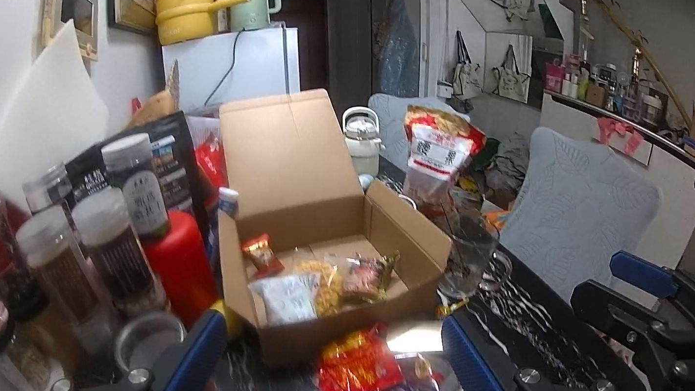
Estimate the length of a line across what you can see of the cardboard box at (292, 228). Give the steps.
True size ≈ 28.1 cm
Endpoints: (219, 239), (415, 210)
Apparent size = sqrt((415 - 219)^2 + (239 - 210)^2) = 198 px
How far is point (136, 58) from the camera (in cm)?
73.4
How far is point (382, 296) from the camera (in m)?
0.419
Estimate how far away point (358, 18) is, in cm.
277.9
